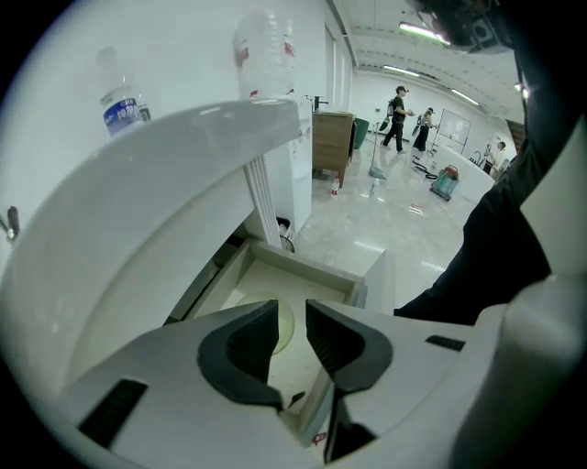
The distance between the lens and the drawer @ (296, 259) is 9 inches.
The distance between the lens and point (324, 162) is 52 inches.
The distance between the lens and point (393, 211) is 47 inches.
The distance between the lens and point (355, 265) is 34 inches.
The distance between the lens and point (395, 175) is 68 inches.
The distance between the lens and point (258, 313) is 4 inches.
